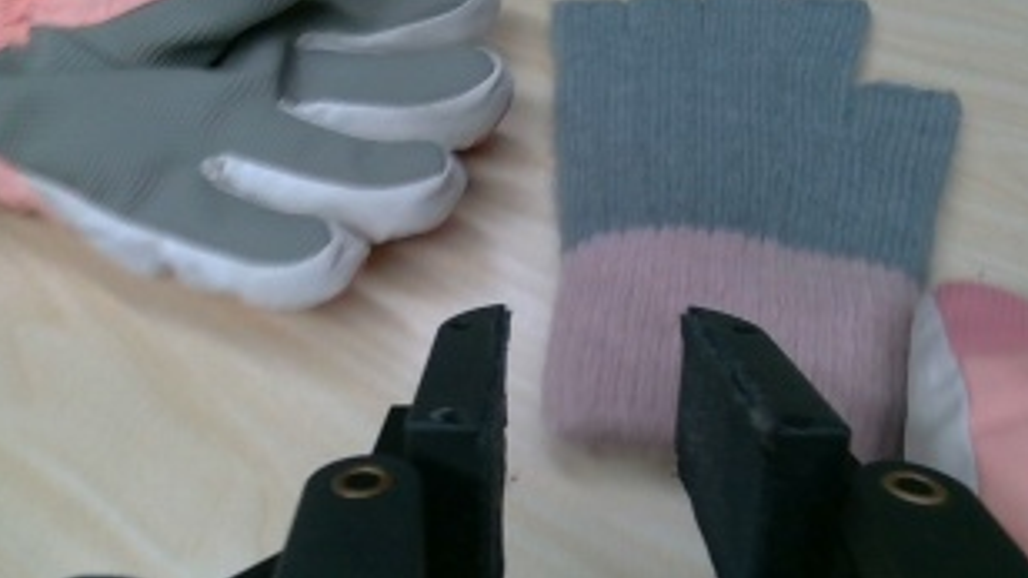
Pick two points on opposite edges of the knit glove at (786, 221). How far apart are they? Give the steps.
Actual size ≈ 9.5 cm
Endpoints: (562, 214), (933, 226)
Size in pixels = √((933 − 562)² + (226 − 214)²) = 371 px
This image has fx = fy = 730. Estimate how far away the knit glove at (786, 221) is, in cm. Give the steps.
Depth = focal length × actual size / size in pixels = 730 × 9.5 / 371 = 18.7 cm
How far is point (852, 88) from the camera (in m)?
0.208
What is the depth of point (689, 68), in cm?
21.7
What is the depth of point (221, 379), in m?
0.193
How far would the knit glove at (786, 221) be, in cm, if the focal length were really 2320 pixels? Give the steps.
Depth = focal length × actual size / size in pixels = 2320 × 9.5 / 371 = 59.4 cm
